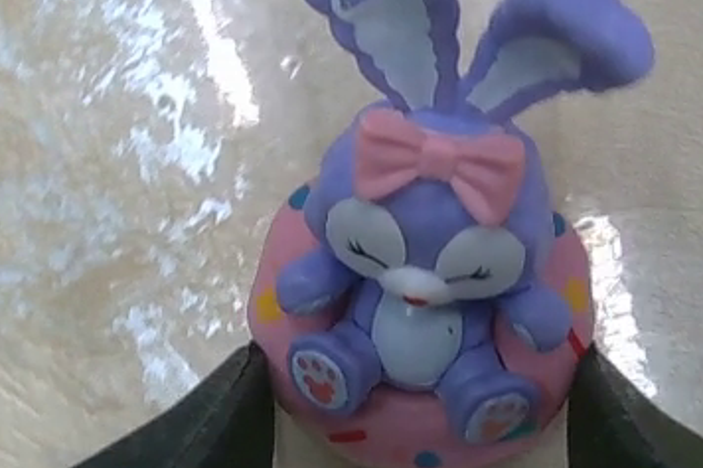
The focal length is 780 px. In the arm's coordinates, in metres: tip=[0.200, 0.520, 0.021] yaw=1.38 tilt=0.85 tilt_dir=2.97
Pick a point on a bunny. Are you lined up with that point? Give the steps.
Bunny: at (429, 216)
Where the gripper would land, going straight down: (423, 366)
Error right in the picture ≈ 0.002 m
Error up in the picture ≈ 0.027 m
Picture right, in the arm's axes = (cos(yaw), sin(yaw)) = (cos(1.38), sin(1.38)) = (0.190, 0.982)
Picture up, in the arm's axes = (-sin(yaw), cos(yaw)) = (-0.982, 0.190)
Move = error right × picture right + error up × picture up = 0.002 × (0.190, 0.982) + 0.027 × (-0.982, 0.190) = (-0.026, 0.007) m
Goal = tip + move = (0.200, 0.520) + (-0.026, 0.007) = (0.174, 0.527) m
Distance to move = √((-0.026)² + 0.007²) = 0.027 m
Lined up (within 0.02 m)? 0.027 ≥ 0.02, so no
